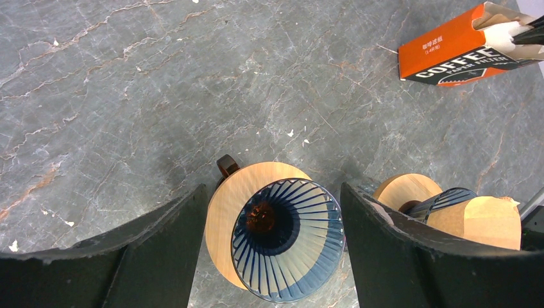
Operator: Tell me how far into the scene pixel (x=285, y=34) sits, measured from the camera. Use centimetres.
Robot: About 37.9 centimetres from the camera.
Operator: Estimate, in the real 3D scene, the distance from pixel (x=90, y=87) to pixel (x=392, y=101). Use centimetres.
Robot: 41.0 centimetres
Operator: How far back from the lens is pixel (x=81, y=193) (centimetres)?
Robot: About 28.6 centimetres.
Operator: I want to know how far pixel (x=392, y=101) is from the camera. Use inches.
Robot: 17.3 inches, roughly.
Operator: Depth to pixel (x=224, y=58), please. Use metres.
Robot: I'd estimate 0.346 metres.
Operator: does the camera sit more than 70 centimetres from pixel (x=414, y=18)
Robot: No.
